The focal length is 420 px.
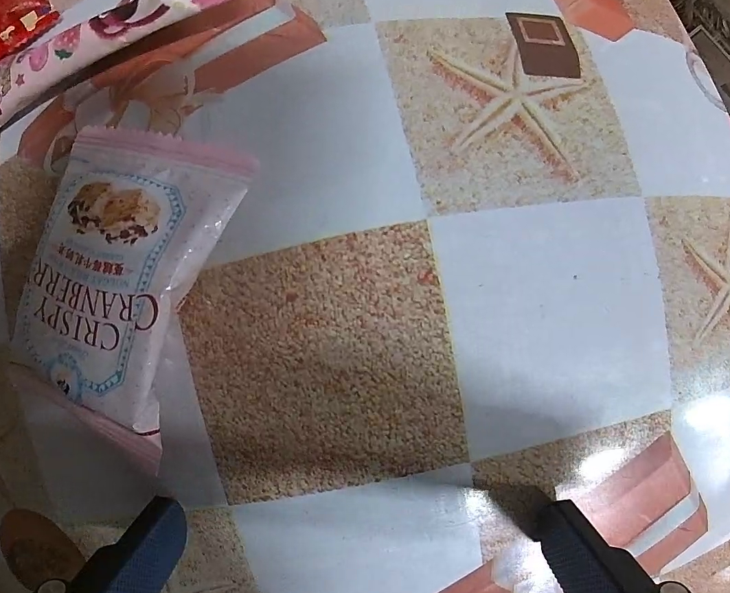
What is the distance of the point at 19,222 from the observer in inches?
4.13

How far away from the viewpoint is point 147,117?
106mm

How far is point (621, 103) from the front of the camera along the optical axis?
0.11 m

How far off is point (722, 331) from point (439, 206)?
10.5cm

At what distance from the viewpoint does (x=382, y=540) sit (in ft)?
0.34

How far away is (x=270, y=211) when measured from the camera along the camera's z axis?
0.347ft

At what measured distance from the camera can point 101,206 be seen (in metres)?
0.10

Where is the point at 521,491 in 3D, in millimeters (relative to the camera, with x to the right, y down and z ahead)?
(45, 54, 105)

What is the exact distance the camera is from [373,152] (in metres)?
0.11

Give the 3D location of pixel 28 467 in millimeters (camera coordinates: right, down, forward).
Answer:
(-117, 52, 103)

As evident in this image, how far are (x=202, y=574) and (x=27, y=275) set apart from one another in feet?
0.36

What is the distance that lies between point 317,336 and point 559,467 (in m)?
0.08

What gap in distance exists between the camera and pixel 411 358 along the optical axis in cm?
10.6

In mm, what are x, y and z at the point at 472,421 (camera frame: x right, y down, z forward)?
(28, 32, 106)

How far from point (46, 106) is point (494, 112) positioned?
14.4 centimetres

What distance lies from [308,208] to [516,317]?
0.06 metres

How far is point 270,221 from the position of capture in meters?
0.11

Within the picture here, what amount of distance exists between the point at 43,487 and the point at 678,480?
0.716 feet
